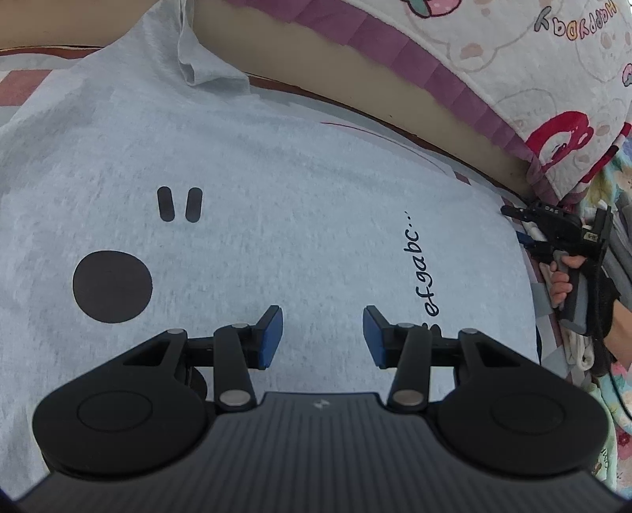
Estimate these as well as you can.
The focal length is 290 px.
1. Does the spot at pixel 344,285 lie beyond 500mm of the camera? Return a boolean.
False
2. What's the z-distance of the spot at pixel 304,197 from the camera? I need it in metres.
Around 0.241m.
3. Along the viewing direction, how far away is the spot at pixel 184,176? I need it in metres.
Around 0.190m.
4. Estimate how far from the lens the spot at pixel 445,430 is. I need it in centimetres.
Around 4.9cm.
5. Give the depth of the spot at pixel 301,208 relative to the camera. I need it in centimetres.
Around 23.2cm.
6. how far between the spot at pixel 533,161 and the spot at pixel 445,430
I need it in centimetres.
Around 61.0cm.
